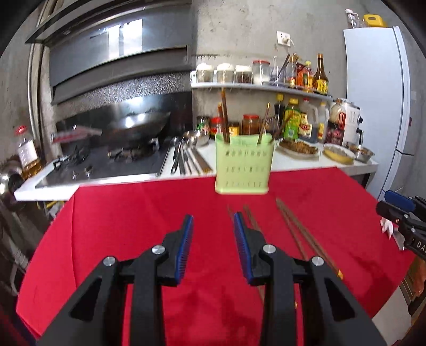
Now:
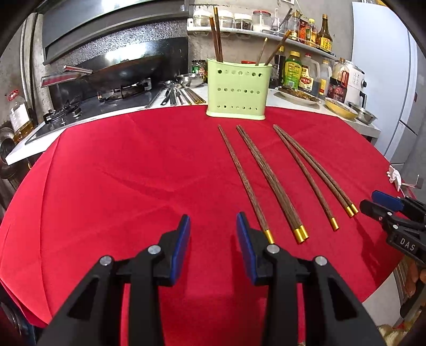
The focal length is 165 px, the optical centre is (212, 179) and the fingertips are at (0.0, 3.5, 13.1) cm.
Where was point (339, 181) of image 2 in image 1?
[331, 251]
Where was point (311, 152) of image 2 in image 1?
[309, 226]
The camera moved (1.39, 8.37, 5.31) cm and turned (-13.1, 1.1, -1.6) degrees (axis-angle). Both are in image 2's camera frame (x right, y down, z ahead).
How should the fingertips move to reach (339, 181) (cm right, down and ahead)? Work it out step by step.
Match in image 1: (331, 251)
Lens distortion: too large to triangulate
Estimated depth ≈ 21.0 cm
Right of the camera ≈ 20.6 cm
Down from the camera ≈ 0.3 cm
Offset = (right, down, depth) - fingertips = (20.6, 0.3, 21.0) - (0.0, 3.5, 13.1) = (20.6, -3.2, 7.9) cm
If I closed now, would that point be between the fingertips? no
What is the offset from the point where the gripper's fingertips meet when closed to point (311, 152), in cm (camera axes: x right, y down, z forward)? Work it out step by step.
Match in image 1: (309, 226)
Lens distortion: too large to triangulate
Estimated depth ≈ 26.5 cm
Right of the camera ≈ 18.4 cm
Down from the camera ≈ -5.1 cm
Offset = (right, down, depth) - fingertips = (18.4, -5.1, 26.5) - (0.0, 3.5, 13.1) = (18.4, -8.6, 13.4) cm
If I closed now, would that point be between the fingertips? no
